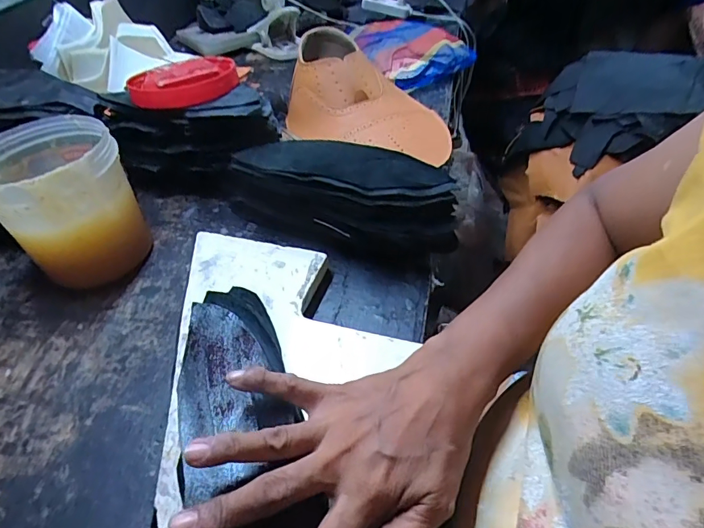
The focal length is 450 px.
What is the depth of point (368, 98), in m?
0.568
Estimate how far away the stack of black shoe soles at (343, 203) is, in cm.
45.7
